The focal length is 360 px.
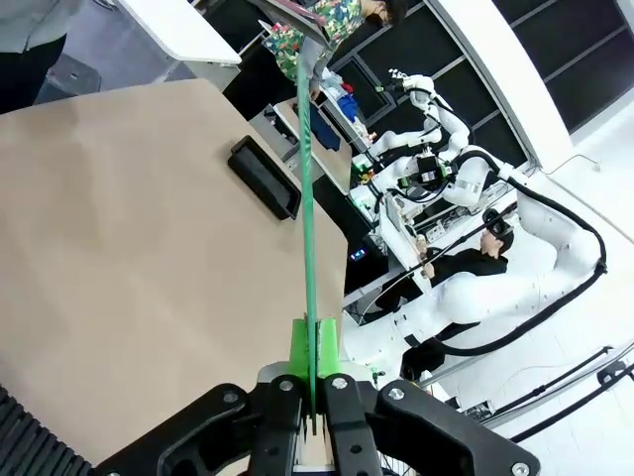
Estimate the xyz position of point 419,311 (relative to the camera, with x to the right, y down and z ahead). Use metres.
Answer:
(0.259, 0.172, 0.867)

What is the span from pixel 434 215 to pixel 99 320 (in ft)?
15.198

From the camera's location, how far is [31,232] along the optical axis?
0.260 m

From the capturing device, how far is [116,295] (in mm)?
316

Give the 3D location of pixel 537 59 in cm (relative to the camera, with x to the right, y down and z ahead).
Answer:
(298.9, -247.8, 375.1)

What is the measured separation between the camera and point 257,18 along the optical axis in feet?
12.514

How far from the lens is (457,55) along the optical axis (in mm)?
3951

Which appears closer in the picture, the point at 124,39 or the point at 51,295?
the point at 51,295

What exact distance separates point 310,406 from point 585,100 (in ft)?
19.130

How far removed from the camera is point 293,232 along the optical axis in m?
0.746

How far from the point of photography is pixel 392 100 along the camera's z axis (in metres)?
4.295

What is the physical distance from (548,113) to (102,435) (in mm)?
5238

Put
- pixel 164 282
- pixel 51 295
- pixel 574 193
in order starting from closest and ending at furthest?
pixel 51 295
pixel 164 282
pixel 574 193

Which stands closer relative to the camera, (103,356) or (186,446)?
(186,446)

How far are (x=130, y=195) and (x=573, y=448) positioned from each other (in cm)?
263.2

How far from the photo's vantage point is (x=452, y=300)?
788 millimetres

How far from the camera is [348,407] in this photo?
9.6 centimetres

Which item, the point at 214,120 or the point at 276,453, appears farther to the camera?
the point at 214,120

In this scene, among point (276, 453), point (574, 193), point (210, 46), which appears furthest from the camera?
point (574, 193)

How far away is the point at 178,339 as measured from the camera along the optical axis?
352 millimetres

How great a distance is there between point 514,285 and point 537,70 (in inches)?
183.83

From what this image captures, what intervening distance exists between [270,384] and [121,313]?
0.873 feet

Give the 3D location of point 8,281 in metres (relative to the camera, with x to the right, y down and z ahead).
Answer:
(-0.257, 0.031, 0.219)
